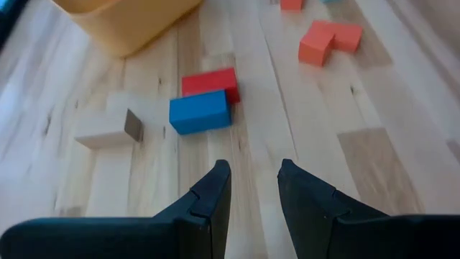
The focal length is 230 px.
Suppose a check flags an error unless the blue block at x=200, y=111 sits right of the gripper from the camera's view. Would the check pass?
no
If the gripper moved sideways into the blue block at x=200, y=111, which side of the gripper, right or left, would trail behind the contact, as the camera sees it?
right
